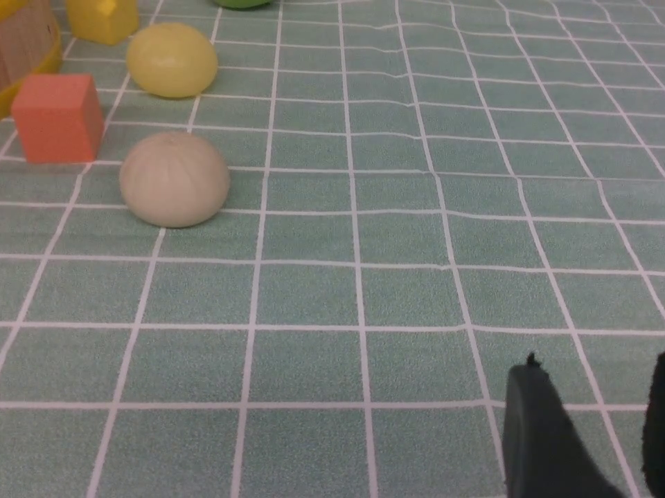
(1) Based on the image, is the orange cube near (56, 106) more than 4 inches across?
Solution: nope
(2) State which way the orange cube near (56, 106) must move sideways for it to be horizontally centred in the photo.
Solution: right
